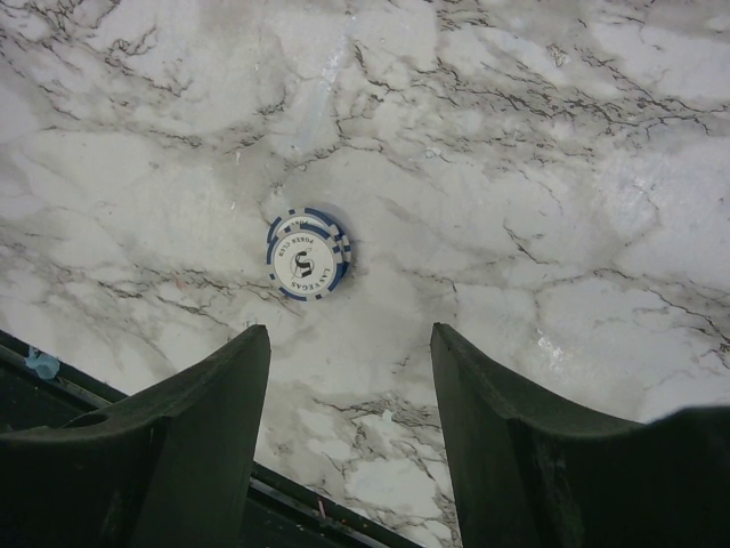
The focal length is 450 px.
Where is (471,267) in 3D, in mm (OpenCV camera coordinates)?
(53, -4, 228)

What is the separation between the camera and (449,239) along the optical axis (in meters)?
0.227

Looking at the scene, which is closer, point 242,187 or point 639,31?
point 639,31

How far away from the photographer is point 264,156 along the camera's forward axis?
23.5cm

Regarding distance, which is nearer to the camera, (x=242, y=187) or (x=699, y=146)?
(x=699, y=146)

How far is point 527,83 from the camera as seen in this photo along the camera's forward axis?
20.3cm

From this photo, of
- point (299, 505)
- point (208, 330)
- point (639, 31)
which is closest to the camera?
point (639, 31)

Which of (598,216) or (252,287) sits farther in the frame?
(252,287)

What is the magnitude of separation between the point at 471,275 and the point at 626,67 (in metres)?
0.115

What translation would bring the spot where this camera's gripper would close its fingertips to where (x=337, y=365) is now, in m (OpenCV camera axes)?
(-0.012, 0.032, 0.108)

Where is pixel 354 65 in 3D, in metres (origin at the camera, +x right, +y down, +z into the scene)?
(-0.007, -0.102, 0.216)

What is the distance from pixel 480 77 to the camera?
0.206 metres

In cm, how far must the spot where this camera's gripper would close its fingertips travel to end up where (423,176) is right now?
10.6

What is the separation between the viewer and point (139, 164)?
0.821 feet

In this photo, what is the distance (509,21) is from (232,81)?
13.7 cm

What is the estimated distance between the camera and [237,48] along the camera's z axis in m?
0.224

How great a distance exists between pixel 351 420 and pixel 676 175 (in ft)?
0.683

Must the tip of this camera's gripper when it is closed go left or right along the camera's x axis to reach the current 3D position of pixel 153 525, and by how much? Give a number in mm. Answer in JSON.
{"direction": "left", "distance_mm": 27}

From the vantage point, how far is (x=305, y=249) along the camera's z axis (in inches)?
8.88

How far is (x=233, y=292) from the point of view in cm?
25.8

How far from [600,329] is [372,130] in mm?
151

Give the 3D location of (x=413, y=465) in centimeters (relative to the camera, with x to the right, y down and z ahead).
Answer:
(2.7, 11.1, 26.3)

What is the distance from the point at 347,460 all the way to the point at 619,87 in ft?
0.797

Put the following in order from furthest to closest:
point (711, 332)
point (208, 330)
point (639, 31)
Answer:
point (208, 330)
point (711, 332)
point (639, 31)

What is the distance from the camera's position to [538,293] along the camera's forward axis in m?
0.225

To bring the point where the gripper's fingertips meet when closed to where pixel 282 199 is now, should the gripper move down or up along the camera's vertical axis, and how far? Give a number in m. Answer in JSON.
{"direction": "up", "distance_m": 0.061}

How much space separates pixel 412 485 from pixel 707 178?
221 mm
